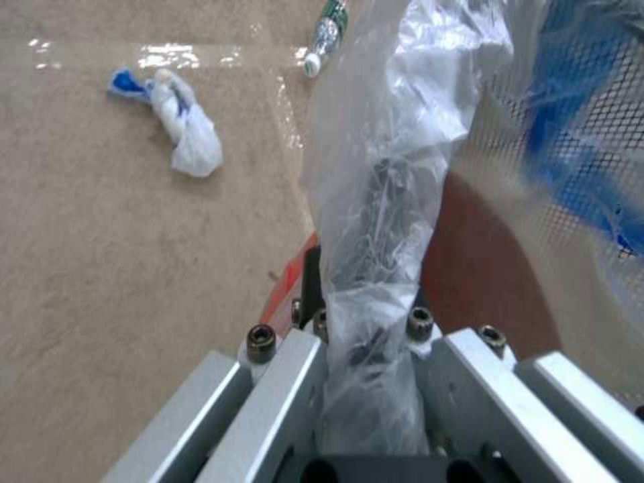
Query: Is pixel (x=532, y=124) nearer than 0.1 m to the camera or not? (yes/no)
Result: No
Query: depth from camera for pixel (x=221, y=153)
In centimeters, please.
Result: 49.9 cm.
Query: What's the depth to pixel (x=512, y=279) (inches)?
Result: Depth: 8.0 in.
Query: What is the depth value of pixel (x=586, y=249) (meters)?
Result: The camera is 0.183 m from pixel (x=586, y=249).
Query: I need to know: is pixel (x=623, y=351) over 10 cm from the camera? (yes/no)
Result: Yes
